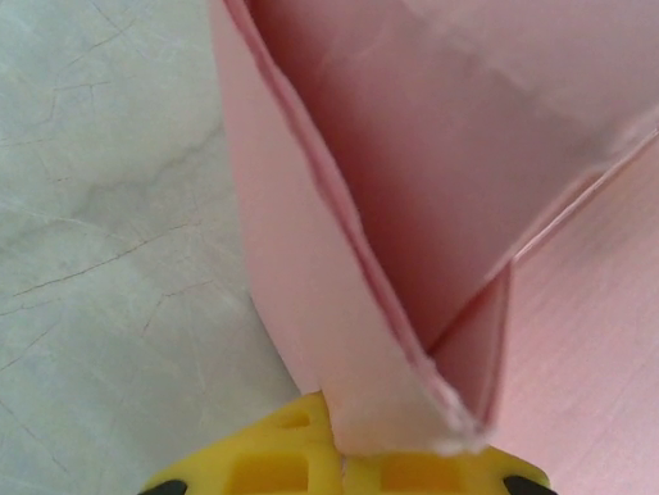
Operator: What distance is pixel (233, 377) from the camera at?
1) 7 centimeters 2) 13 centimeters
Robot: 2
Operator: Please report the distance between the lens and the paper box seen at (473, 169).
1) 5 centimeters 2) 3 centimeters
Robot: 1
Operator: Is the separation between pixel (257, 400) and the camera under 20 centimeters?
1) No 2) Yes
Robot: 2
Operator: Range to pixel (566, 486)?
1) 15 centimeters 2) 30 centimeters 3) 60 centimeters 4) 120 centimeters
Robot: 1
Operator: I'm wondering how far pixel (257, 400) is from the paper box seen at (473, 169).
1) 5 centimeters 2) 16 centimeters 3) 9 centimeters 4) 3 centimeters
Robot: 3
